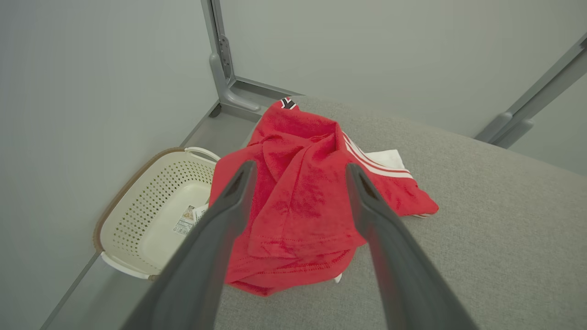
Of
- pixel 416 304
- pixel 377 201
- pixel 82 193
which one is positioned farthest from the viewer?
pixel 82 193

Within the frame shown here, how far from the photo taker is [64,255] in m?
0.432

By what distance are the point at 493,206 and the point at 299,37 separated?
653mm

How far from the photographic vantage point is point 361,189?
3.49 inches

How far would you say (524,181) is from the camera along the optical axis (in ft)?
1.170

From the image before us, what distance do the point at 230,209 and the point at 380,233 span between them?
0.165ft

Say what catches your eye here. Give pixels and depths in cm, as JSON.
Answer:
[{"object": "wall", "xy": [91, 91], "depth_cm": 39.4}, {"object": "cream basket", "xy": [152, 216], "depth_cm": 58.3}]

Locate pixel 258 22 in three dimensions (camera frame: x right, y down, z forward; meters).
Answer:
(-0.113, -0.433, 0.702)

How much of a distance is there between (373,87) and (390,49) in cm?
13.6

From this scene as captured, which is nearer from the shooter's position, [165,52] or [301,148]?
[301,148]

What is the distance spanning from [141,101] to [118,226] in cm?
29.4

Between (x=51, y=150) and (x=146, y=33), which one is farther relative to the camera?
(x=146, y=33)

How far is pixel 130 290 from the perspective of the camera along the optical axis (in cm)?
50.2

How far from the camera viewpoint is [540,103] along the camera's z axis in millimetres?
617

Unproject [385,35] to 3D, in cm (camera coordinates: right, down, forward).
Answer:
(25.7, -34.6, 61.9)

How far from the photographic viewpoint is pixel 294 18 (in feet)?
2.168

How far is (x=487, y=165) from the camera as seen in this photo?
369 mm

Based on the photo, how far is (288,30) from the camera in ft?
2.275
